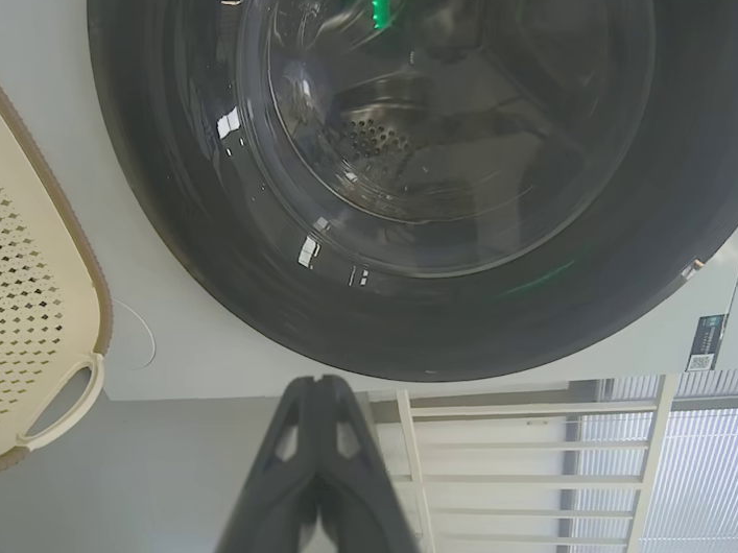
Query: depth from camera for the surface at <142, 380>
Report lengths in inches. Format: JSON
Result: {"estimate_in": 22.8}
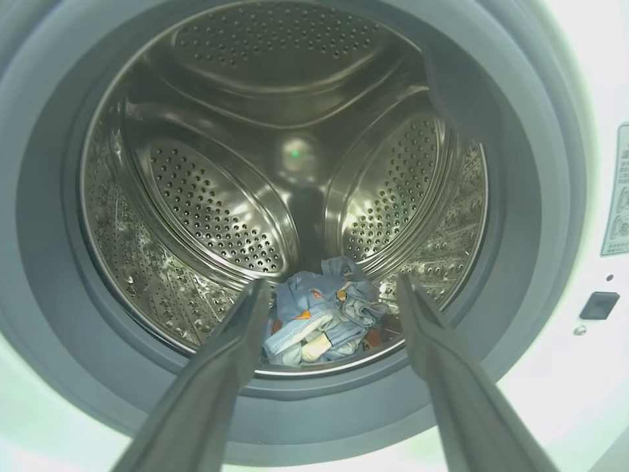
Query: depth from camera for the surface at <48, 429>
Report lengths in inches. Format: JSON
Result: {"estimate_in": 8.3}
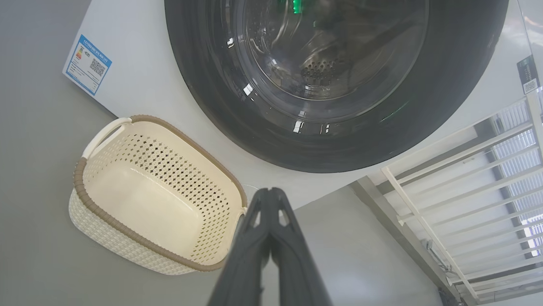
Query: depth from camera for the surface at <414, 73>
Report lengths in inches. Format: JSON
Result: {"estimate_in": 14.5}
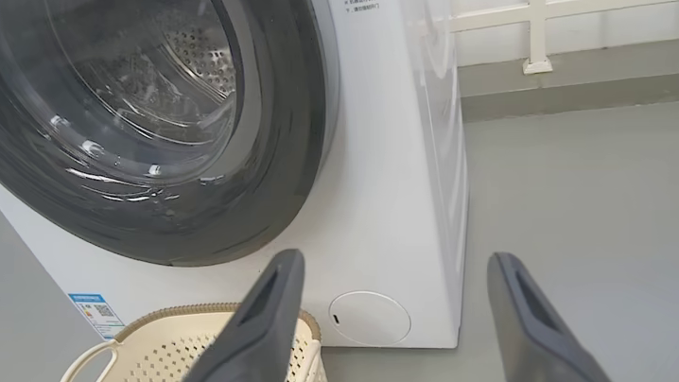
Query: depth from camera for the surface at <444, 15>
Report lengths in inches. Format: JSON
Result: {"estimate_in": 24.1}
